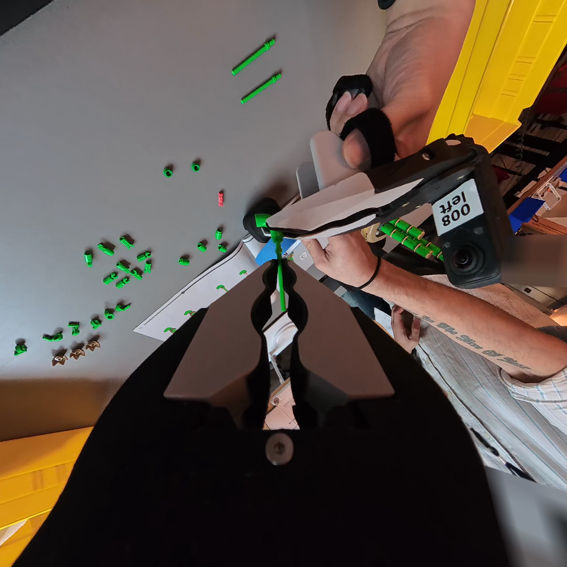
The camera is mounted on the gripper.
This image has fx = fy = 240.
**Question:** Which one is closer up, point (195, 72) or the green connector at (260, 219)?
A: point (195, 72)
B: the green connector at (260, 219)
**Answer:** B

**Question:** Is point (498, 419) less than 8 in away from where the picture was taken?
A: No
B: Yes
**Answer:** A

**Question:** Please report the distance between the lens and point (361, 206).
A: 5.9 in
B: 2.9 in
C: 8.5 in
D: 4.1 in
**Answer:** A

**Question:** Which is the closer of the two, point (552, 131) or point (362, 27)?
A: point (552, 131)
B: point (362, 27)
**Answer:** B

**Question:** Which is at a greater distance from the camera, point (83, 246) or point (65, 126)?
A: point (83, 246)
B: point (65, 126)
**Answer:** A

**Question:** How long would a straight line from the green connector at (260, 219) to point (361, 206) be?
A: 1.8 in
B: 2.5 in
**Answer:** B

